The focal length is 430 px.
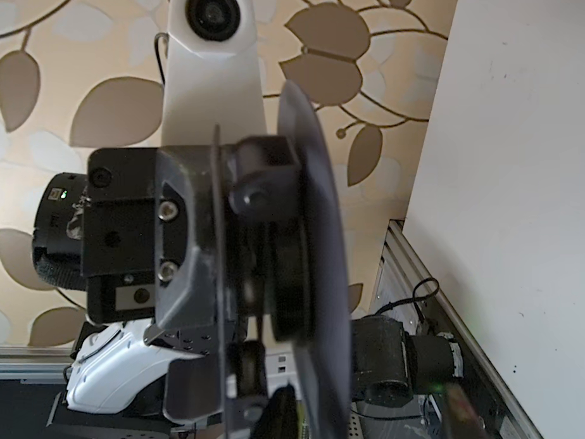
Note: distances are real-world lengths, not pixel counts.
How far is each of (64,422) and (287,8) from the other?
55.4 cm

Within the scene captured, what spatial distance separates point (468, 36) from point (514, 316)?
0.359 meters

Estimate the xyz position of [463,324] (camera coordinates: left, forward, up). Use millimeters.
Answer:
(-219, 527, -123)

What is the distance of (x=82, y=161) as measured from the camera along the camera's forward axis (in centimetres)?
73.4

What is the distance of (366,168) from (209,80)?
1.903ft

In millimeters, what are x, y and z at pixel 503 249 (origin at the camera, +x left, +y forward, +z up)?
(-239, 451, -31)

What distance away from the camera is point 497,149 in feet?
1.546

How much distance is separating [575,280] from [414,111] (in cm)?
43.9

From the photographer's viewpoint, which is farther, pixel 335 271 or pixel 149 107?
pixel 149 107

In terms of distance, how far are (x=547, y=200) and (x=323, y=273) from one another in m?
0.388

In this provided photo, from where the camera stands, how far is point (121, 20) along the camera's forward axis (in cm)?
64.9

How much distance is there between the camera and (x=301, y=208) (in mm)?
90

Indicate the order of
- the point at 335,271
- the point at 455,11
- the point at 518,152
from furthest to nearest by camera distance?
the point at 455,11 → the point at 518,152 → the point at 335,271

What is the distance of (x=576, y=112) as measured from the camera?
0.349 metres

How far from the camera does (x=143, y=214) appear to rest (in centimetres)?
21.1

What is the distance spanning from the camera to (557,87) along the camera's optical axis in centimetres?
37.4

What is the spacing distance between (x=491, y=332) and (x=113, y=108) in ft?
2.024

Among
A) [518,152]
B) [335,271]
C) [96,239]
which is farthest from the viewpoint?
[518,152]

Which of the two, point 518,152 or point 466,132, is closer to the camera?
point 518,152

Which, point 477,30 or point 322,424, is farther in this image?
point 477,30

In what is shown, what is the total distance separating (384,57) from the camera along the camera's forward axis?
67.8 cm

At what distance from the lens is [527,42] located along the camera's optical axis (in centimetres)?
42.4

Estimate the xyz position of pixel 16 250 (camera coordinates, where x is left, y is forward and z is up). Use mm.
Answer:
(433, 784, -39)
